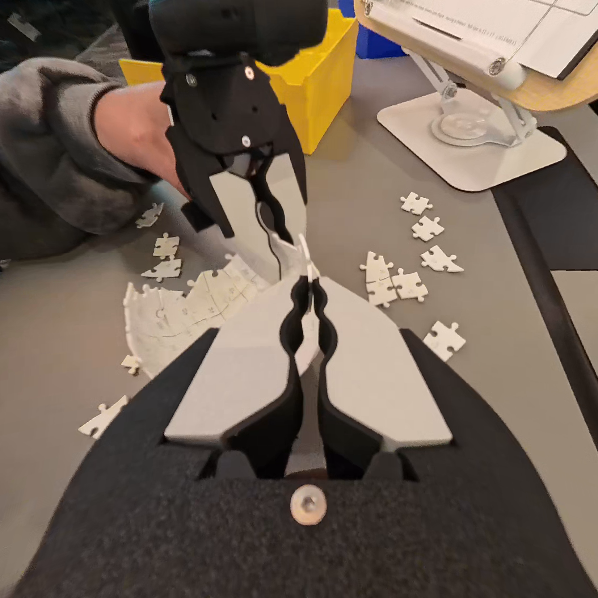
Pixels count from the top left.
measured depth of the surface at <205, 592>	1.6 inches.
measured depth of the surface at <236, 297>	10.2 inches.
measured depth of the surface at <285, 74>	19.9 inches.
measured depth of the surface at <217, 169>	7.7 inches.
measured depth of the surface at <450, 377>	3.0 inches.
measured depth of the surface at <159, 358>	8.1 inches.
